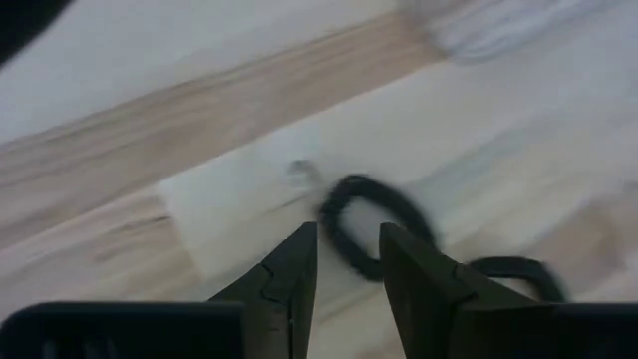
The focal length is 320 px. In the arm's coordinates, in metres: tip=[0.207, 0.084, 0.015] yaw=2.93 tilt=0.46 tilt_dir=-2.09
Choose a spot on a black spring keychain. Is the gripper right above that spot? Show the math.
Black spring keychain: pixel (357, 185)
Where the gripper would land: (332, 232)
Gap right in the picture ≈ 0.011 m
Gap up in the picture ≈ 0.021 m
Picture right, in the arm's axes = (cos(yaw), sin(yaw)) = (cos(2.93), sin(2.93)) = (-0.978, 0.210)
Picture up, in the arm's axes = (-sin(yaw), cos(yaw)) = (-0.210, -0.978)
Move = gap right × picture right + gap up × picture up = 0.011 × (-0.978, 0.210) + 0.021 × (-0.210, -0.978) = (-0.015, -0.018) m
Target = tip + move = (0.207, 0.084) + (-0.015, -0.018) = (0.192, 0.066) m
Length of the move = √((-0.015)² + (-0.018)²) = 0.023 m
Lined up (within 0.02 m)? 0.023 ≥ 0.02, so no
